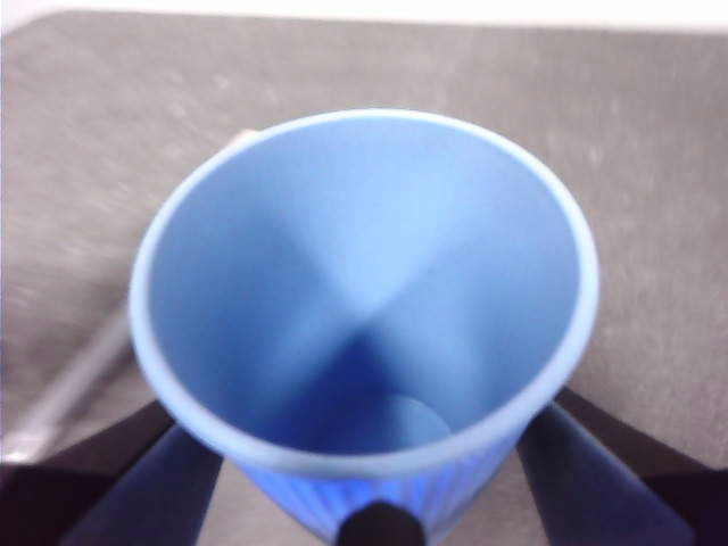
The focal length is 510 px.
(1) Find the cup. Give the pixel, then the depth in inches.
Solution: (x=364, y=308), 5.9 in
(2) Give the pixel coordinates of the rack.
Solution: This photo doesn't show any rack.
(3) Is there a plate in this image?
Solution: no
